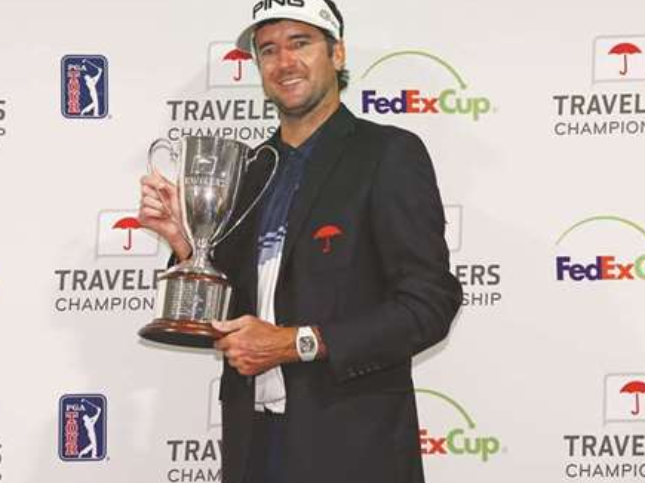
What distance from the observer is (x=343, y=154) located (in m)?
2.19

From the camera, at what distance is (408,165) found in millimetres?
2122

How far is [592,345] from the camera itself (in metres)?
3.06

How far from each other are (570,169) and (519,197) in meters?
0.16

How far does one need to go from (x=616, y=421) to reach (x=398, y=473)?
4.04 ft

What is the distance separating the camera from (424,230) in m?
2.06

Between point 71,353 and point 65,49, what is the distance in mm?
903

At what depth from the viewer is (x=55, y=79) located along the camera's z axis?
317 cm

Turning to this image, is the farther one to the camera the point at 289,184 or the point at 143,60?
the point at 143,60

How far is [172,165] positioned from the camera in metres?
3.17

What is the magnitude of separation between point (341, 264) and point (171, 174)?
1235mm

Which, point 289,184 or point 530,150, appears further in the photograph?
point 530,150

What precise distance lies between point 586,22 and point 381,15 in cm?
59

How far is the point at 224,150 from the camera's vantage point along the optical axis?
2.25 metres

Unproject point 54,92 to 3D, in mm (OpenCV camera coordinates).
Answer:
(-796, -442, 3167)

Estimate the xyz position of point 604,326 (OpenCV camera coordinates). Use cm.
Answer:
(79, 24, 307)

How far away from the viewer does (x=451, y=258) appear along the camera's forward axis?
3099 millimetres

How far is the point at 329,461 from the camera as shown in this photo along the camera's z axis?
1.98 metres

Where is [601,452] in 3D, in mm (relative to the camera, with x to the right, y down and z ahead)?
(770, 584, 3027)

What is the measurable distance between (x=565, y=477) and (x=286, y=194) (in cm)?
133

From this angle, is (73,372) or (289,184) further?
(73,372)
